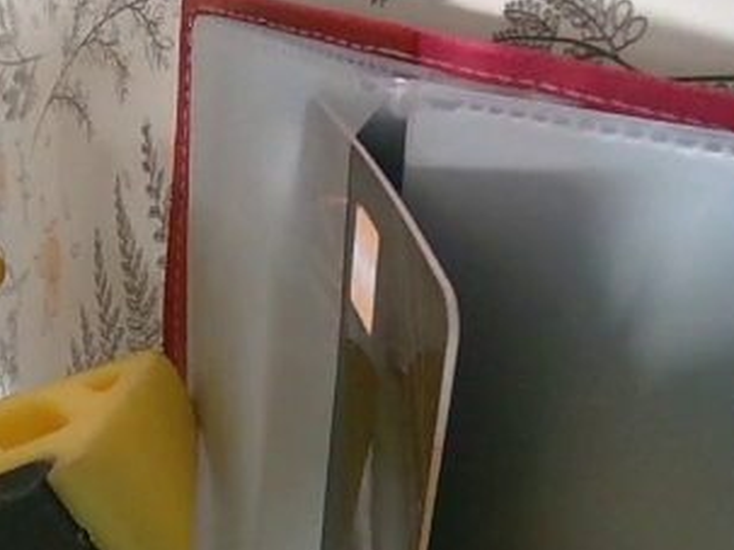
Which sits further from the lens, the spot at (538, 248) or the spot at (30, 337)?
spot at (30, 337)
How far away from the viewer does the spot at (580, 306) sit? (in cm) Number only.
8.5
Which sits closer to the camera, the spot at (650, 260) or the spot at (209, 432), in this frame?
spot at (650, 260)
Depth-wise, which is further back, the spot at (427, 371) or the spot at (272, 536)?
spot at (272, 536)
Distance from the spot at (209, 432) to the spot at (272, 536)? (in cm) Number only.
2.3
